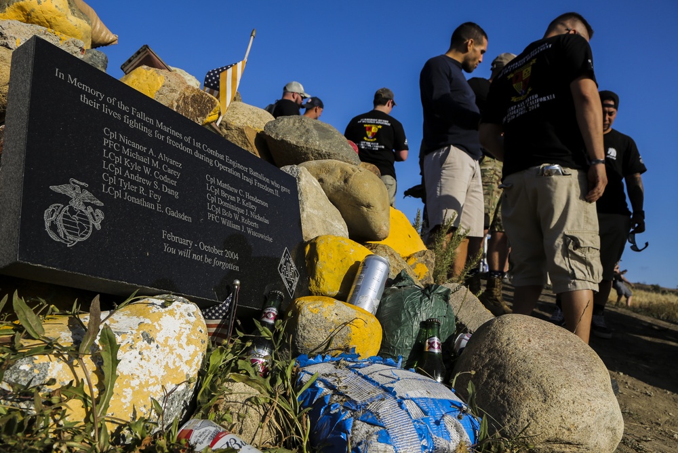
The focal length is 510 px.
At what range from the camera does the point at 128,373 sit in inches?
73.5

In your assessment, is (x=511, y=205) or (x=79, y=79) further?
(x=511, y=205)

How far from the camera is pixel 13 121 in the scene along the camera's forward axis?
2.06m

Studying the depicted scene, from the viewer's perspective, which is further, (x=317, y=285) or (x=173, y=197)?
(x=317, y=285)

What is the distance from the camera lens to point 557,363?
2.29m

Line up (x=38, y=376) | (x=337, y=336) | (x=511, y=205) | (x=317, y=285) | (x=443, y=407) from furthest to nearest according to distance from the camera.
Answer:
(x=511, y=205)
(x=317, y=285)
(x=337, y=336)
(x=443, y=407)
(x=38, y=376)

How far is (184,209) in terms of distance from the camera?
8.23ft

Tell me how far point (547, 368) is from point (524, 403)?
0.65ft

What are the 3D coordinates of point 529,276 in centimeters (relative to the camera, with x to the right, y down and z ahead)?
(135, 36, 360)

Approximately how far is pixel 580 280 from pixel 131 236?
8.57ft

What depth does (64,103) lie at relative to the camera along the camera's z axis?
2137 millimetres

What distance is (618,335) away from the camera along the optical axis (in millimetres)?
5711

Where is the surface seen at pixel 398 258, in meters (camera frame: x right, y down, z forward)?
(0.43, 0.23, 3.65)

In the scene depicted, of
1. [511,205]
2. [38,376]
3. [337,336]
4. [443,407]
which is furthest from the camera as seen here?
[511,205]

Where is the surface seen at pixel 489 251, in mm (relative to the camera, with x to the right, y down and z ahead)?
(1648, 274, 5559)

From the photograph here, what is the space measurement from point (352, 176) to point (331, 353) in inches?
67.4

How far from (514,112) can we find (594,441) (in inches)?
91.4

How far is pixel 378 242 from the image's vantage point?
407 cm

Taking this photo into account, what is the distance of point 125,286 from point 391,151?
448 centimetres

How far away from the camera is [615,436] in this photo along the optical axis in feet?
7.31

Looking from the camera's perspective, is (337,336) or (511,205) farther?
(511,205)

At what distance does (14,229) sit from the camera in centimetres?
187

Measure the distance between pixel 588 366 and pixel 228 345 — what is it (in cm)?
164
